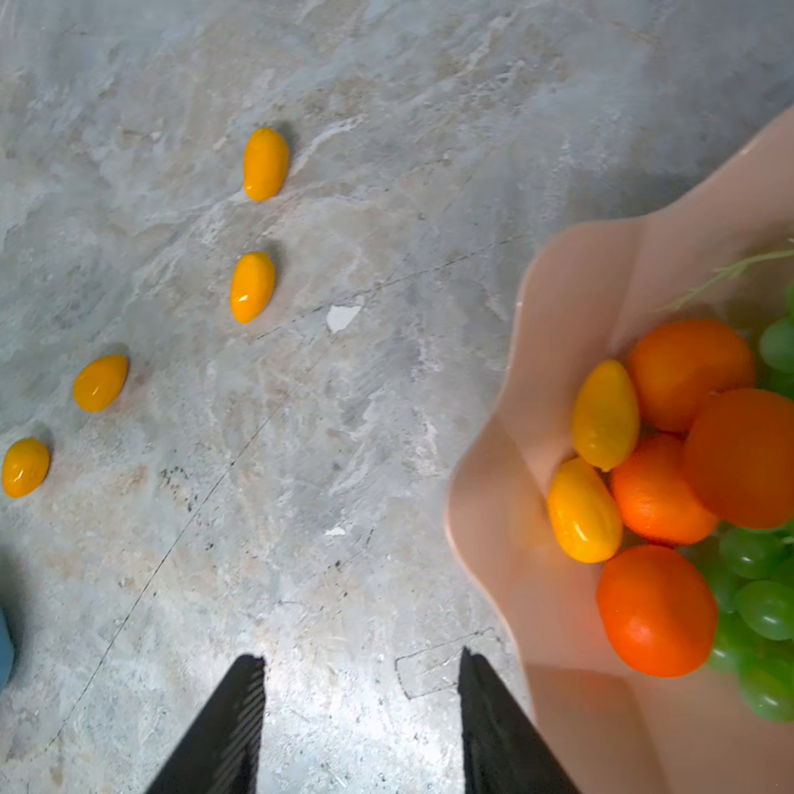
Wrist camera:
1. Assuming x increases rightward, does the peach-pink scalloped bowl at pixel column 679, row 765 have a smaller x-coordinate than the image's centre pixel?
no
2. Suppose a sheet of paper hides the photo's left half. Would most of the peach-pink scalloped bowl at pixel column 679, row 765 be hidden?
no
